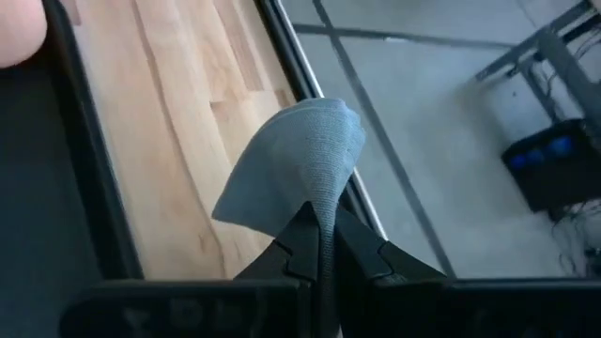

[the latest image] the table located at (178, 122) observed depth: 0.27 metres
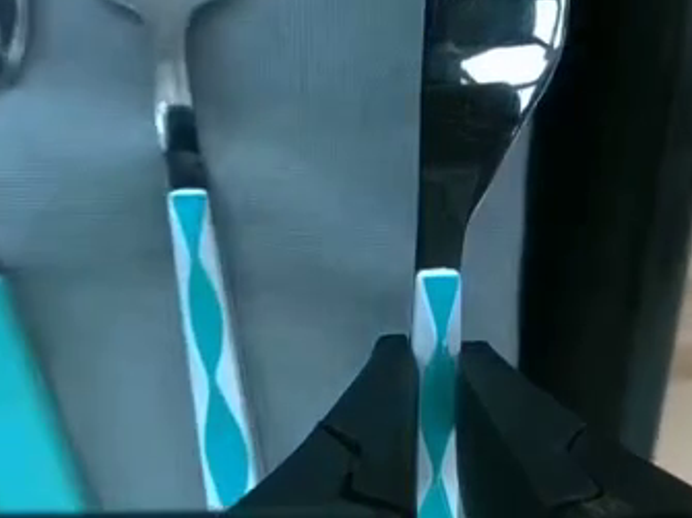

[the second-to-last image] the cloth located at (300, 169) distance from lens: 0.11 metres
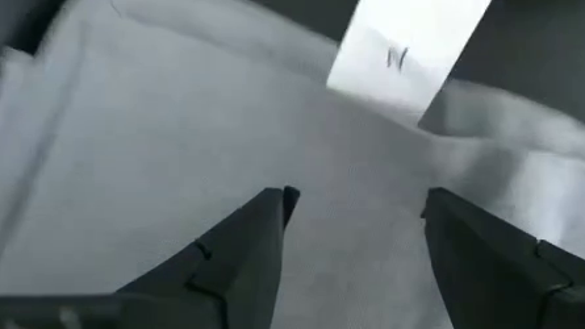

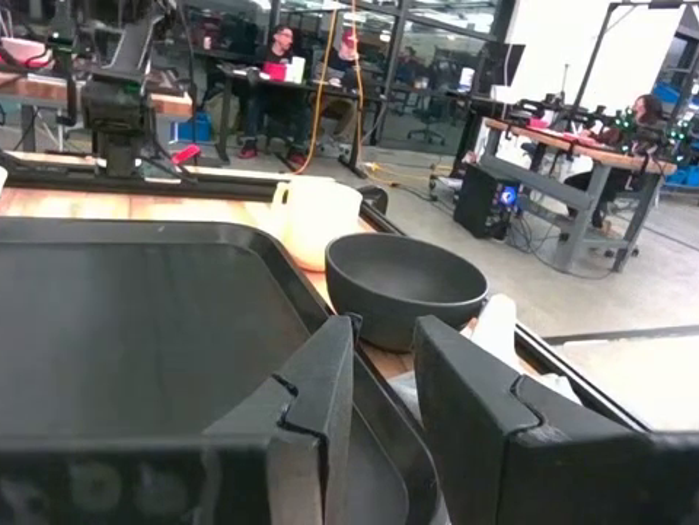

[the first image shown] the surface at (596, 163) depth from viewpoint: 1.82 metres
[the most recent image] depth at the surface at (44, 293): 0.41 metres
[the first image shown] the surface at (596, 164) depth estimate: 1.82 metres
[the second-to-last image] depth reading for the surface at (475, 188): 0.12 metres
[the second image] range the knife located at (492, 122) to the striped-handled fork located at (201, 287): 0.06 metres
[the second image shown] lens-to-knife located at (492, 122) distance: 0.11 metres
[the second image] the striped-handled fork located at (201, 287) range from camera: 0.12 metres
